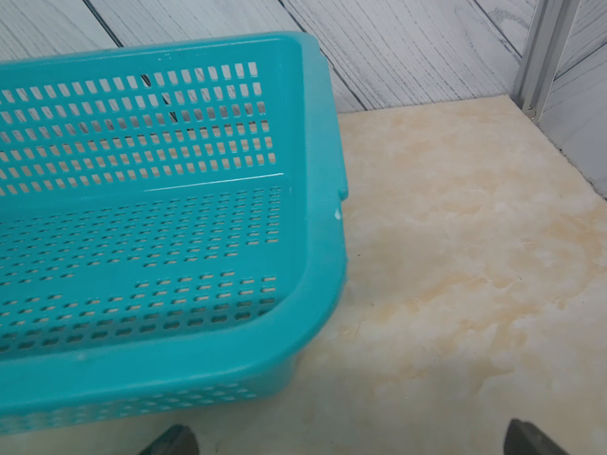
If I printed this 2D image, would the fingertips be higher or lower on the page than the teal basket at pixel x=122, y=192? lower
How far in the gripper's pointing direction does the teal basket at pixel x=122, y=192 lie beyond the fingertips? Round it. 22 cm
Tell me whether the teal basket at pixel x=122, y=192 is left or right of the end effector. left
